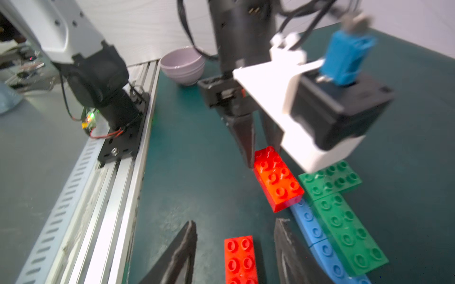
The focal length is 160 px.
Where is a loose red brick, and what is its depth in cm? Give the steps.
Pixel: (239, 258)
Edges: (224, 261), (255, 259)
Span in pixels = sqrt((255 - 224)^2 + (261 - 259)^2) = 31 px
Actual span: about 3.3 cm
Distance from the camera = focal length * actual span / span in pixels = 160 * 3.3 / 31 = 17.0 cm
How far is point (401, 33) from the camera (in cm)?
49.9
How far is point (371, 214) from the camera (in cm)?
20.4
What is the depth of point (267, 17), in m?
0.131
